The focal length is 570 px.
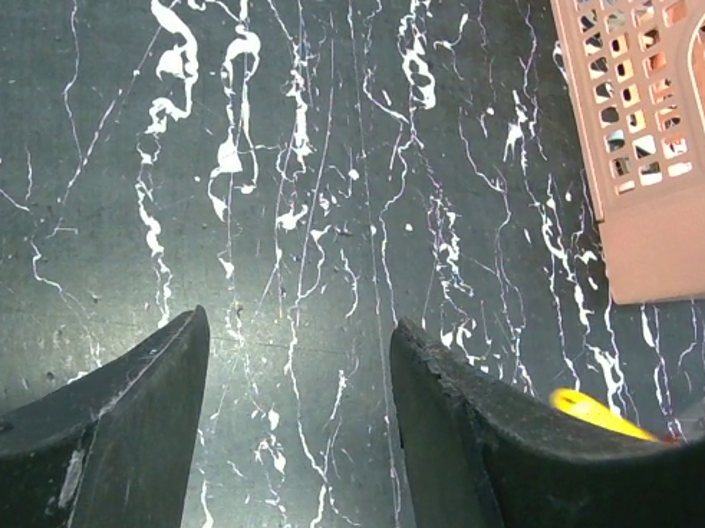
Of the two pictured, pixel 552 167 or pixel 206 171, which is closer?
pixel 206 171

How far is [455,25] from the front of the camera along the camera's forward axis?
1.385ft

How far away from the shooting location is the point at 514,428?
0.078m

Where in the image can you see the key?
(600, 413)

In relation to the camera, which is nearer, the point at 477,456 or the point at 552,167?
the point at 477,456

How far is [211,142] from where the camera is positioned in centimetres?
30.5

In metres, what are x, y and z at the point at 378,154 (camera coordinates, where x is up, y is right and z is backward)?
(0.070, 0.016, -0.361)

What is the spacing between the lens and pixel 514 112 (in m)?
0.433

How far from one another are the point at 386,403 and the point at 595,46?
0.335m

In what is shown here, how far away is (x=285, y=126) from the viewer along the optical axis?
0.331m

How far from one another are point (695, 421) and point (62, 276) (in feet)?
1.533

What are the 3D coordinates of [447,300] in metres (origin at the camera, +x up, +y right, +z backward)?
(-0.023, 0.059, -0.364)

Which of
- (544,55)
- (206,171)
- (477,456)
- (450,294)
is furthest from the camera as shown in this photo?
(544,55)

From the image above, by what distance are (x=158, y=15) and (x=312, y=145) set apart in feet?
0.373

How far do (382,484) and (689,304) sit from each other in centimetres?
32.7

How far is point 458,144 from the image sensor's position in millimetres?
398

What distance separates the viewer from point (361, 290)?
33.4cm

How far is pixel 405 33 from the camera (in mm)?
395
